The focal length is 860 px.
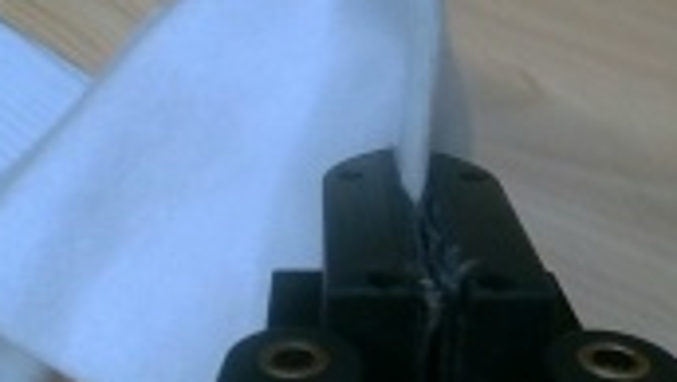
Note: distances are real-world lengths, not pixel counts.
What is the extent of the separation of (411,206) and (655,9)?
0.145m

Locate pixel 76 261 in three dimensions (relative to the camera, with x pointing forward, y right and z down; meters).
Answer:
(0.136, -0.042, 0.011)

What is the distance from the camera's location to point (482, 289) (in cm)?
7.8

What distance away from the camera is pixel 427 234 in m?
0.092

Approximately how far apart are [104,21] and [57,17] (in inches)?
0.57

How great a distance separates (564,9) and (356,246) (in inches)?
6.00

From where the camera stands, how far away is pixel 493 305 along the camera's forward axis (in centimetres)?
7.6

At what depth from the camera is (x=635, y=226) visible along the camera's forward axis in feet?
0.622

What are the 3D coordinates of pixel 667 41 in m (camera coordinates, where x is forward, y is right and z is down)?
(0.210, 0.080, -0.036)

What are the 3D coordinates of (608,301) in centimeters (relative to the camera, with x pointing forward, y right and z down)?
(18.3, 5.7, 2.3)

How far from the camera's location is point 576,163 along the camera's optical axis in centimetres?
19.8

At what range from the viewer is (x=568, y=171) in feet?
0.648

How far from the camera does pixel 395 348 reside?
7.9cm

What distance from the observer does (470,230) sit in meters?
0.088

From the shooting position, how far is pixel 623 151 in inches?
7.80
